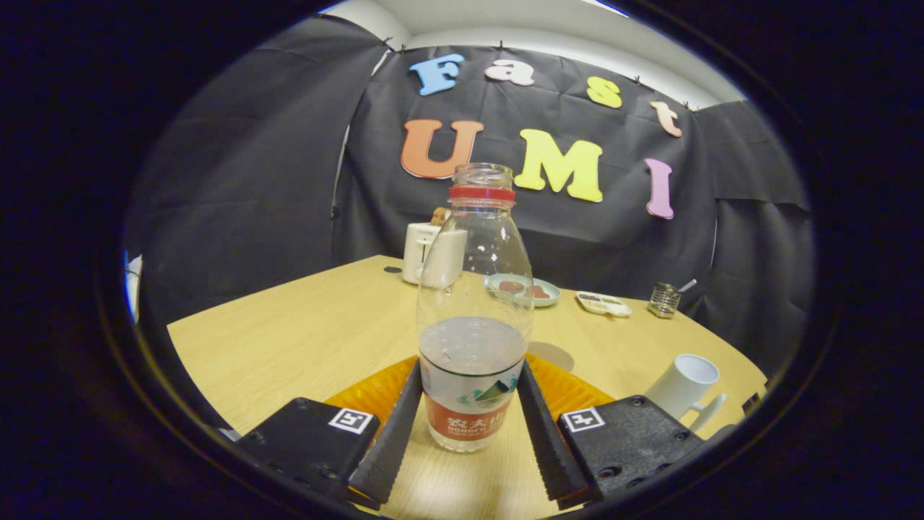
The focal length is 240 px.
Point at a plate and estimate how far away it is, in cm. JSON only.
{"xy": [550, 302], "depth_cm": 53.1}
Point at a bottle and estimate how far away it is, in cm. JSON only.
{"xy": [476, 275], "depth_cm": 9.8}
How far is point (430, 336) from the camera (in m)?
0.107
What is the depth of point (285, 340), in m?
0.253
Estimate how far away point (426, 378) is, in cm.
11.6
